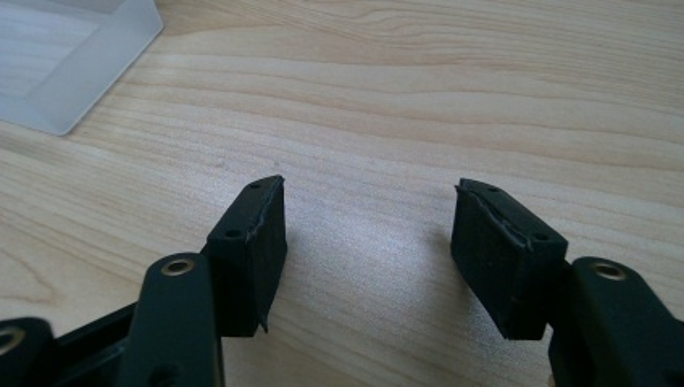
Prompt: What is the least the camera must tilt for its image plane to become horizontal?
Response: Approximately 29 deg.

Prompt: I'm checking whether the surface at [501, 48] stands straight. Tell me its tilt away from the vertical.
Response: Approximately 90 deg.

